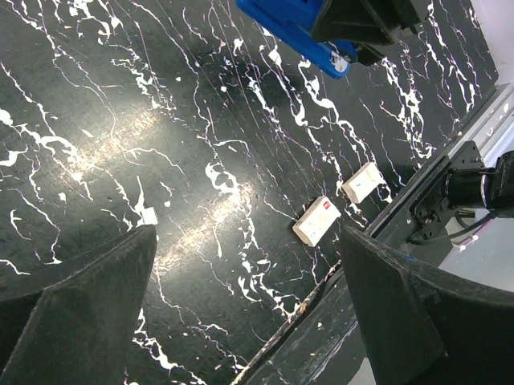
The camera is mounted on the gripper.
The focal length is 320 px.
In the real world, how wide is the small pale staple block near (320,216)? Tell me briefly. Approximately 34 mm.
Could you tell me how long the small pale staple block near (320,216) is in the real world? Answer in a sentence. I make the small pale staple block near (320,216) about 58 mm.
